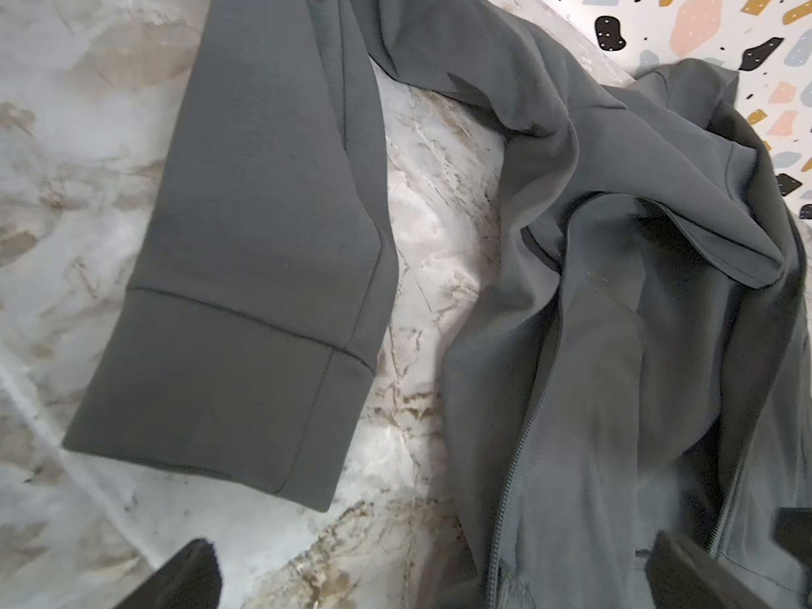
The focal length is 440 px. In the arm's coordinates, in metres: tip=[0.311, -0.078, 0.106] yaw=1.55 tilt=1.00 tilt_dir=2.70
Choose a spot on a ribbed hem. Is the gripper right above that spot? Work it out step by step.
Ribbed hem: pixel (215, 395)
Where the gripper would land: (294, 548)
Error right in the image ~ -0.038 m
Error up in the image ~ 0.046 m
Image right, in the arm's axes = (cos(yaw), sin(yaw)) = (cos(1.55), sin(1.55)) = (0.021, 1.000)
Image up, in the arm's axes = (-sin(yaw), cos(yaw)) = (-1.000, 0.021)
Move = error right * image right + error up * image up = -0.038 * (0.021, 1.000) + 0.046 * (-1.000, 0.021) = (-0.047, -0.037) m
Target = tip + move = (0.311, -0.078) + (-0.047, -0.037) = (0.264, -0.115) m
Length of the move = sqrt((-0.047)**2 + (-0.037)**2) = 0.060 m
Lined up (within 0.02 m)? 0.060 >= 0.02, so no
